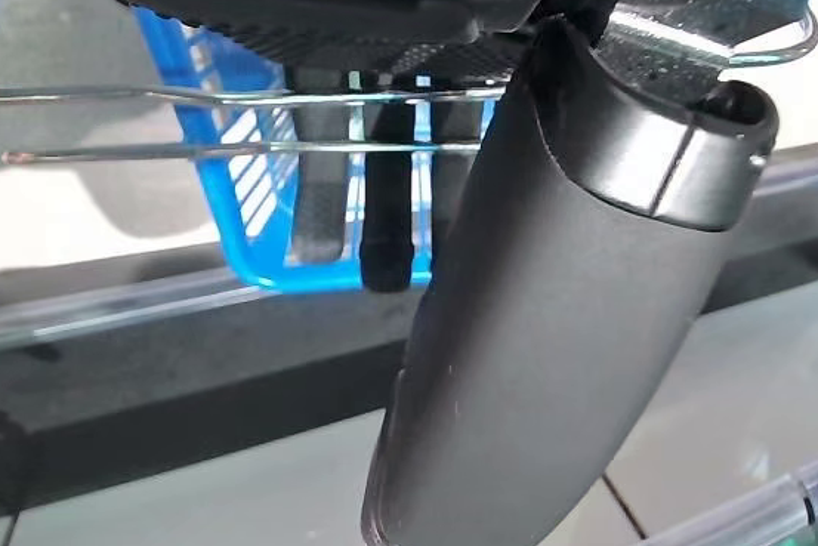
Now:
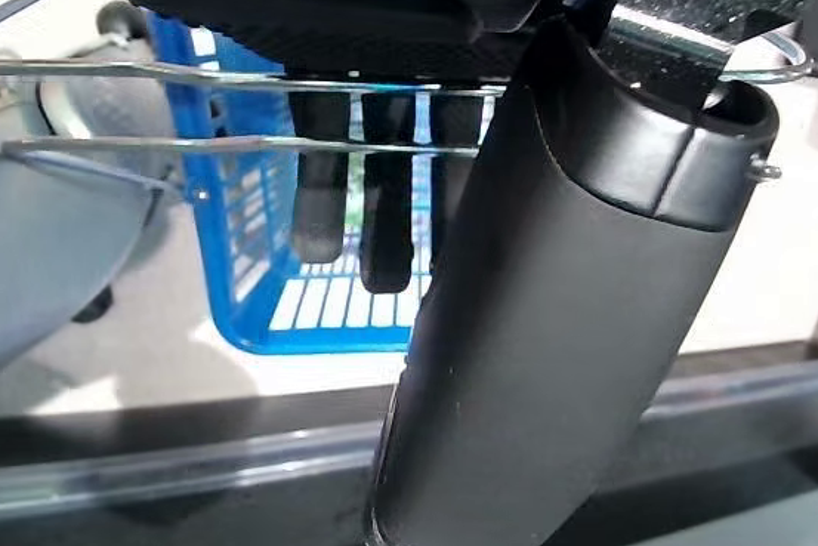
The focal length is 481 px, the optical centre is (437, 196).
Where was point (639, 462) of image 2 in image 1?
hidden
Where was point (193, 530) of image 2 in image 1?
[257, 326]
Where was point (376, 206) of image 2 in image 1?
moved
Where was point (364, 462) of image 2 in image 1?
hidden
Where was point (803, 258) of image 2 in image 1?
out of view
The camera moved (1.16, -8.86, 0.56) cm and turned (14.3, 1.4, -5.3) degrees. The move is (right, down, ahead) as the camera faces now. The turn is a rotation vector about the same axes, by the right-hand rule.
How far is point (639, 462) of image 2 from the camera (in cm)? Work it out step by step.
Match in image 1: hidden, so can't triangulate
Estimated depth ~ 76.1 cm
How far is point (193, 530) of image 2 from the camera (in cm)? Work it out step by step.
Match in image 1: (257, 326)
Lens distortion: small
With the camera's turn undone = (257, 326) rotated by (-14.3, -1.4, 5.3) degrees = (205, 449)
Disparity in y = 449 - 530 = -81 px
Pixels from centre = 449 - 196 = 253 px
Depth = (focal length * move down - pixels from centre * move ahead) / disparity = (481 * (-8.86) - 253 * 0.56) / (-81) = (-4261.66 - 141.68) / (-81) = -4403.34 / (-81) = 54.4 cm
